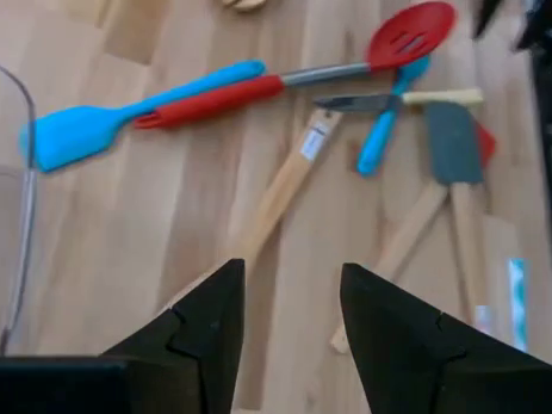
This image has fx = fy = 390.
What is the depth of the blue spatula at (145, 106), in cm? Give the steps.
Physical size ≈ 20.2 cm
Edge pixels: (34, 148), (262, 63)
Size in pixels = sqrt((262 - 34)^2 + (148 - 63)^2) = 243 px
Depth = focal length * physical size / size in pixels = 390 * 20.2 / 243 = 32.4 cm
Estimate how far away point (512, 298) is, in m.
0.376
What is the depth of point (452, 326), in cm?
6.8
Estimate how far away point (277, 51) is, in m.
0.373
